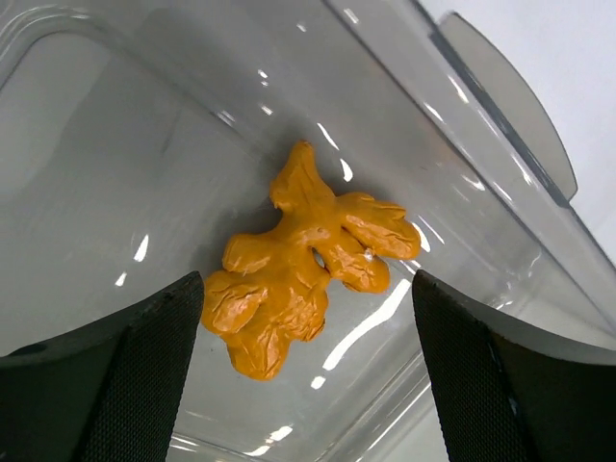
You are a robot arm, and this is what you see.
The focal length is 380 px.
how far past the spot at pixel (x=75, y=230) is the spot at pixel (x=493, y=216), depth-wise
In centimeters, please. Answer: 6.8 cm.
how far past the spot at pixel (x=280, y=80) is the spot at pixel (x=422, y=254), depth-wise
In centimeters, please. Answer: 6.4 cm.
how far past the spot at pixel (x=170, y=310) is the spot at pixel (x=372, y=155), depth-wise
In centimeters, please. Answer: 9.9 cm.
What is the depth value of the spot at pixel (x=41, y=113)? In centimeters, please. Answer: 16.3 cm.
